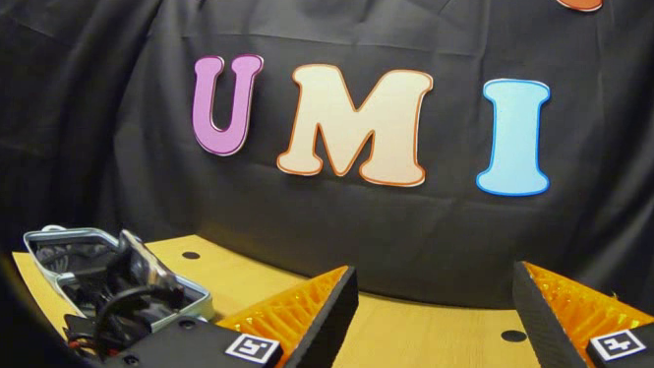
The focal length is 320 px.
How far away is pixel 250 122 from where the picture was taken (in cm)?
84.0

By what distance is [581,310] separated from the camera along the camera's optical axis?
8.6 centimetres

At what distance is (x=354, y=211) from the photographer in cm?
76.0

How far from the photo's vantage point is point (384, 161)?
726 millimetres

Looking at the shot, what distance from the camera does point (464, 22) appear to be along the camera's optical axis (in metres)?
0.633

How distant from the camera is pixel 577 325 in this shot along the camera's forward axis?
0.258 ft

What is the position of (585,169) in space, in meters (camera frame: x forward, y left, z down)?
(0.551, -0.589, -0.012)

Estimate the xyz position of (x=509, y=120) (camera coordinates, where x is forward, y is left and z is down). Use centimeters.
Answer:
(61.3, -41.2, -15.8)

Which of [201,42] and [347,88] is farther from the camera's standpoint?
[201,42]

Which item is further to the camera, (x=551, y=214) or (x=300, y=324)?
(x=551, y=214)

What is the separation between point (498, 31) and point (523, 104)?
22.8cm

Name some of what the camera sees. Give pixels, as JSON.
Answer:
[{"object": "suitcase", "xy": [102, 263]}]

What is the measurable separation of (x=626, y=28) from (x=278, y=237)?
1.178 metres

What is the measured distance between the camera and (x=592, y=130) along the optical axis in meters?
0.536

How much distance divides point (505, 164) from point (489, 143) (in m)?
0.070

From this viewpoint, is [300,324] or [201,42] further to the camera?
[201,42]

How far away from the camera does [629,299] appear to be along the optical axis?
1.786ft

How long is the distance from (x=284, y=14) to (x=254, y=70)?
0.214 metres
